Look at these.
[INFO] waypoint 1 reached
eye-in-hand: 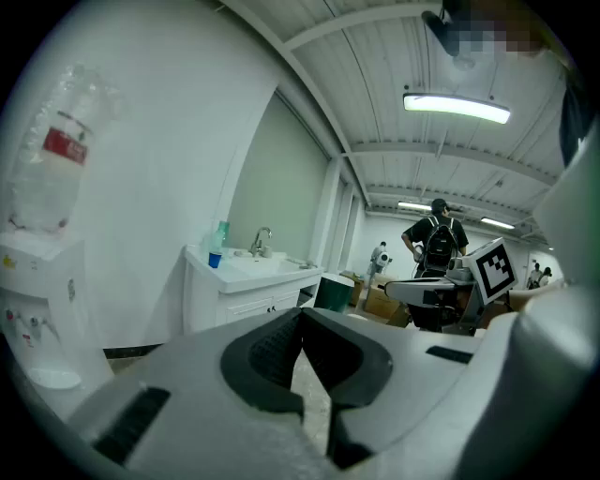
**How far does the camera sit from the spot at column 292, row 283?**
0.9 m

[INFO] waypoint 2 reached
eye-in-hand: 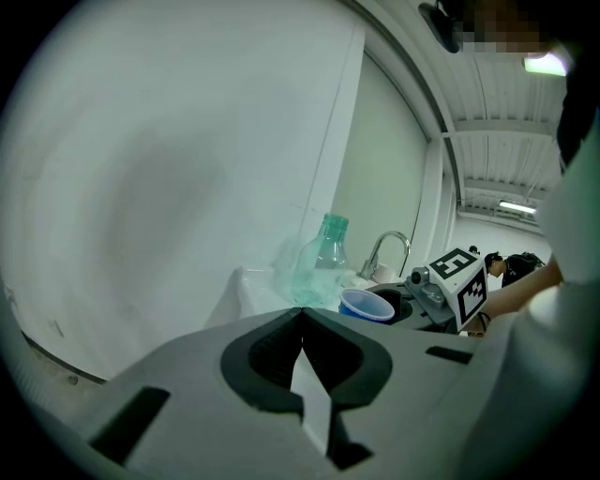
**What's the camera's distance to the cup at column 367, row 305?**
0.2 m

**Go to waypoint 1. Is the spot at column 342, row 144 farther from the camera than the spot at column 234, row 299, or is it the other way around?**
the spot at column 342, row 144

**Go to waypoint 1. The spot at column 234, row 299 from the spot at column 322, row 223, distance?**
2.0 m

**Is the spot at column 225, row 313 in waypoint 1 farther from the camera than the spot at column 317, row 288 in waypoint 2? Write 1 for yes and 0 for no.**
1

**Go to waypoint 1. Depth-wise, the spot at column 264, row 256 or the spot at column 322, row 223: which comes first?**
the spot at column 264, row 256

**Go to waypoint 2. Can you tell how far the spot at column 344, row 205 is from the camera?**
0.7 m

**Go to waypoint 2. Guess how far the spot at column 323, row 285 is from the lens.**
0.4 m

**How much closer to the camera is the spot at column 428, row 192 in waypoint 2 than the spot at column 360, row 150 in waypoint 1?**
0.8 m

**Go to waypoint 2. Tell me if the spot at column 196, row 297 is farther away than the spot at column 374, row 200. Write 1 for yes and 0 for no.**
0

